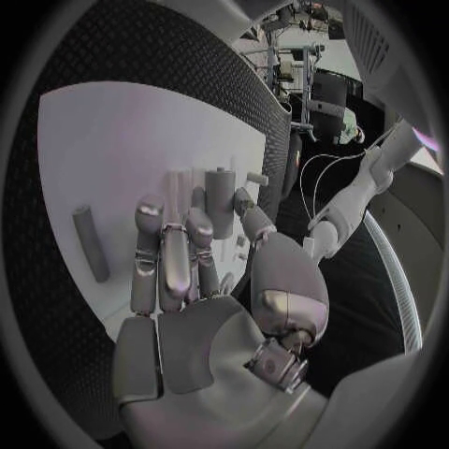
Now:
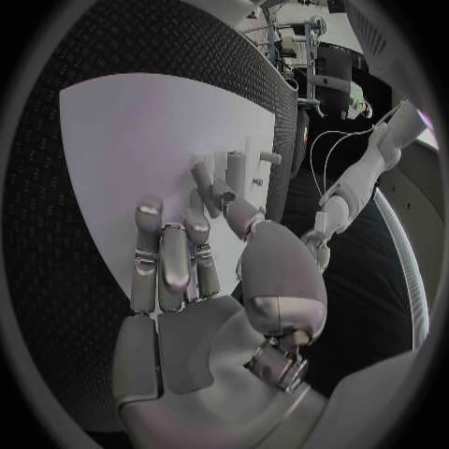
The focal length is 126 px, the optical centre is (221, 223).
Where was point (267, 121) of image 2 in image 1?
[257, 141]
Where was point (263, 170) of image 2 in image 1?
[251, 191]
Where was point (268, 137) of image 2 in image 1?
[258, 157]
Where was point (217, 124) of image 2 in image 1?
[202, 141]
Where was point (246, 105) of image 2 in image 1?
[236, 123]
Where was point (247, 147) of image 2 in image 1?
[232, 166]
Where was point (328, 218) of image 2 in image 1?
[316, 243]
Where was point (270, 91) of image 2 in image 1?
[263, 112]
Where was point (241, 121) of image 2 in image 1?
[230, 139]
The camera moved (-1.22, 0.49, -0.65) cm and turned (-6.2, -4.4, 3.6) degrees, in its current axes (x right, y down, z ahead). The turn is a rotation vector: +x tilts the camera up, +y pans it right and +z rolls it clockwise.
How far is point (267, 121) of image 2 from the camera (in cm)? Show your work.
Same point in image 1: (257, 141)
Lens distortion: too large to triangulate
Depth ≈ 23.4 cm
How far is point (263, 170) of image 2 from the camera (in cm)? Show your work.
Same point in image 1: (251, 191)
Lens distortion: too large to triangulate
Depth ≈ 28.0 cm
